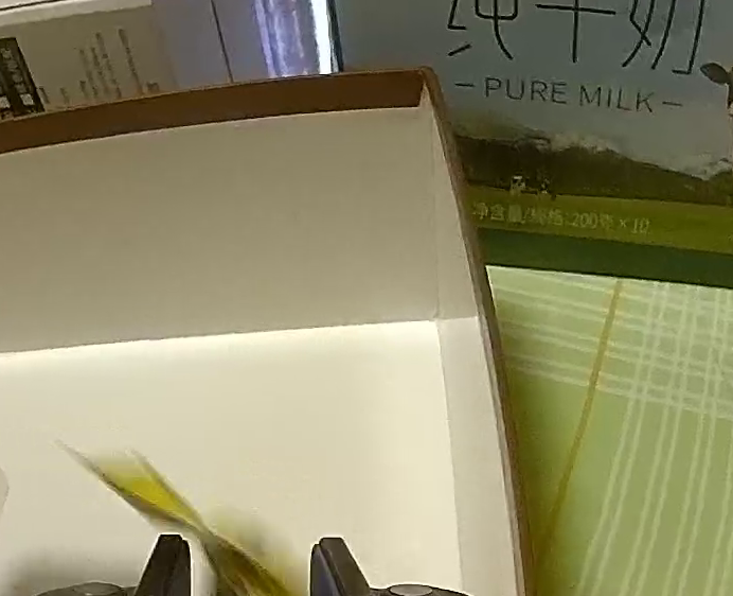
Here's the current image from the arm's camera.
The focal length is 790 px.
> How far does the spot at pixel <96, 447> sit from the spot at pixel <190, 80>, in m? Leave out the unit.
0.158
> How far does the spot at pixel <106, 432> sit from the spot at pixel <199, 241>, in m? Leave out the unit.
0.085
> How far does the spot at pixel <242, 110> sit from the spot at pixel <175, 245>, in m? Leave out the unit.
0.064
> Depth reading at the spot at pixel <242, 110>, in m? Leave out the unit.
0.251
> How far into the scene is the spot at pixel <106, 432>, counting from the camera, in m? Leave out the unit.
0.297
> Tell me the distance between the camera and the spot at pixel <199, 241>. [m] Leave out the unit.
0.288
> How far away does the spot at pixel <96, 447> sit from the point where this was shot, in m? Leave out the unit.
0.292
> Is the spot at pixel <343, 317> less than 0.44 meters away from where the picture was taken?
yes
